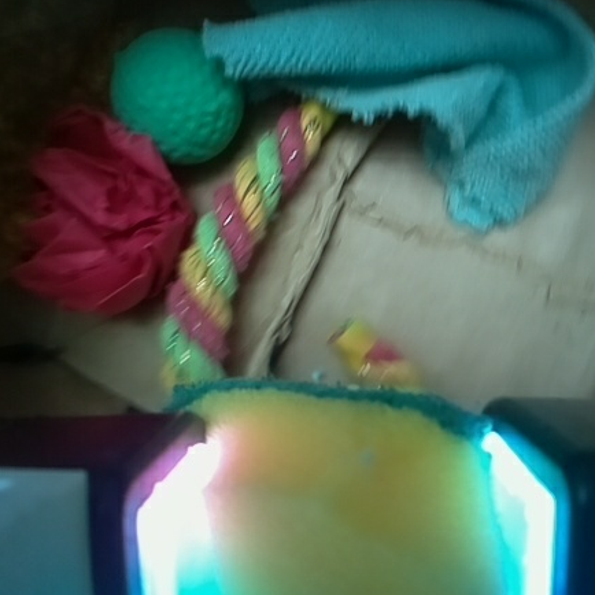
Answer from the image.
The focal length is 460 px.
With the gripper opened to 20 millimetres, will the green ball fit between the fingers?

no

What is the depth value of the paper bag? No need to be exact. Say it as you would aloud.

one hundred forty-six millimetres

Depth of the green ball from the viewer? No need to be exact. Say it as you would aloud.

one hundred twenty-three millimetres

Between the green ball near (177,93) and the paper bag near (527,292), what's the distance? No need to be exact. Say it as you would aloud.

one hundred twenty-two millimetres

